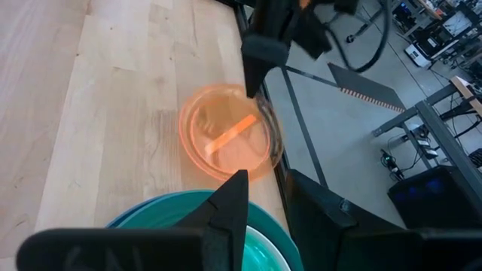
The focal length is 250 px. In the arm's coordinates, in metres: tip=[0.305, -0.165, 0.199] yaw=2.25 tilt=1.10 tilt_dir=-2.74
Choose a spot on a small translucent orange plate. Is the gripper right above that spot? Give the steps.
Small translucent orange plate: at (230, 139)
Where the gripper would land: (155, 263)
Gap right in the picture ≈ 0.076 m
Gap up in the picture ≈ 0.187 m
Picture right, in the arm's axes = (cos(yaw), sin(yaw)) = (cos(2.25), sin(2.25)) = (-0.628, 0.778)
Picture up, in the arm's axes = (-sin(yaw), cos(yaw)) = (-0.778, -0.628)
Move = gap right × picture right + gap up × picture up = 0.076 × (-0.628, 0.778) + 0.187 × (-0.778, -0.628) = (-0.193, -0.058) m
Target = tip + move = (0.305, -0.165) + (-0.193, -0.058) = (0.112, -0.223) m
Distance to move = √((-0.193)² + (-0.058)²) = 0.202 m
Lined up (within 0.02 m)? 0.202 ≥ 0.02, so no
